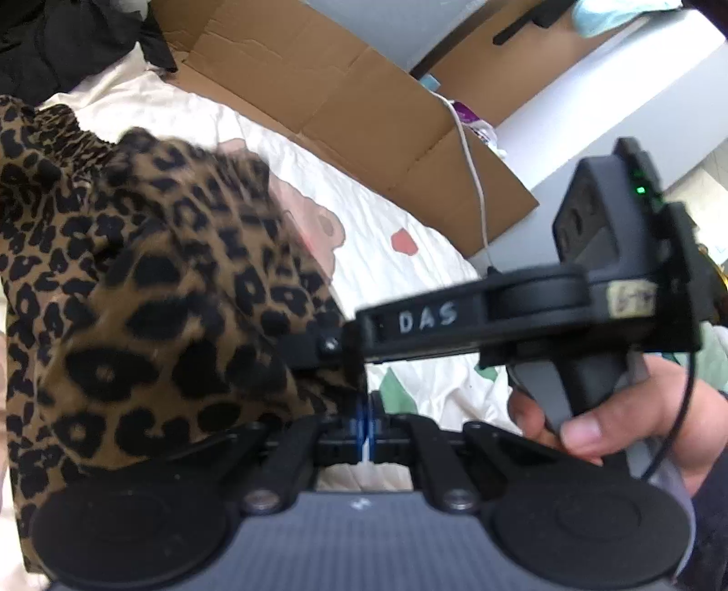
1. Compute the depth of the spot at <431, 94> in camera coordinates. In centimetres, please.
48.8
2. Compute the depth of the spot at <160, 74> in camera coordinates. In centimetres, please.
38.6
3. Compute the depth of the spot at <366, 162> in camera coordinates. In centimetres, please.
60.9
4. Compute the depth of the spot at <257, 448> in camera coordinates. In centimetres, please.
8.2
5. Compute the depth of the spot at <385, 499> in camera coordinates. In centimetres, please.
5.9
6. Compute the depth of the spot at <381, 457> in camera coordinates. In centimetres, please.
9.7
